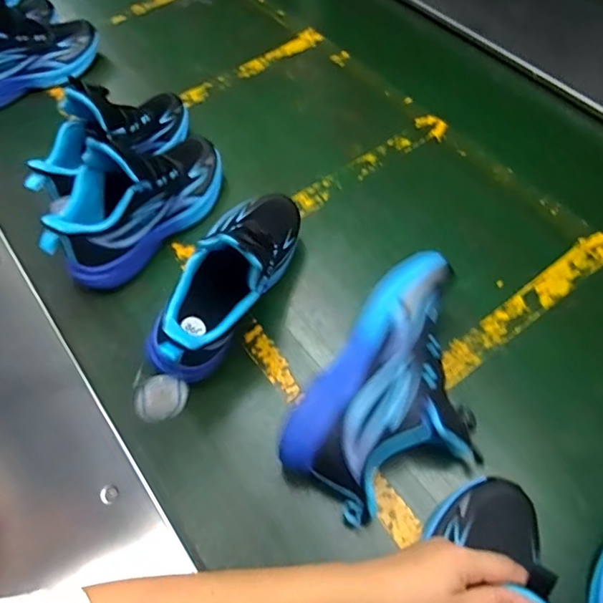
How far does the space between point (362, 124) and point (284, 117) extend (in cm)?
12.5

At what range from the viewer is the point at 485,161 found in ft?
2.48

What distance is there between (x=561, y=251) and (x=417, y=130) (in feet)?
0.93

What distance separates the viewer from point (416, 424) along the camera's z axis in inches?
18.54

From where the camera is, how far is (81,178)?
0.64m

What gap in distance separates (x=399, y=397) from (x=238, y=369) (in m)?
0.20

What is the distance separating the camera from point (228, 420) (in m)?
0.57

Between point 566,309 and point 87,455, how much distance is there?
22.43 inches

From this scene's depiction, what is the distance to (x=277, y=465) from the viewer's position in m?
0.55

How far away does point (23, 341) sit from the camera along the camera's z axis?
60.9cm

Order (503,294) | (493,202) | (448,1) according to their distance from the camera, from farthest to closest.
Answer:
(448,1)
(493,202)
(503,294)

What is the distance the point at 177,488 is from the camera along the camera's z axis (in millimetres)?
549

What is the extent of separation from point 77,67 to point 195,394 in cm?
64.9

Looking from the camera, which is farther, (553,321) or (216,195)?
(216,195)

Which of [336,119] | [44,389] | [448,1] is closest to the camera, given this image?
[44,389]

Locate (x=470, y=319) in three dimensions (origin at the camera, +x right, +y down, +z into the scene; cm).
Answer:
(20.1, 2.1, 61.5)

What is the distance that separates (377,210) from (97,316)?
395 mm

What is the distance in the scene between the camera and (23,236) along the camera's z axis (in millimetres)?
733

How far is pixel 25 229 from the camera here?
0.74 metres

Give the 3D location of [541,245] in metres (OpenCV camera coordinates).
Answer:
(0.309, -0.073, 0.670)

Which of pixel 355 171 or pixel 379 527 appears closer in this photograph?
pixel 379 527

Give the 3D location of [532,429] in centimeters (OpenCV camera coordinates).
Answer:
(24.1, 13.4, 54.2)

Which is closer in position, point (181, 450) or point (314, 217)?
point (181, 450)
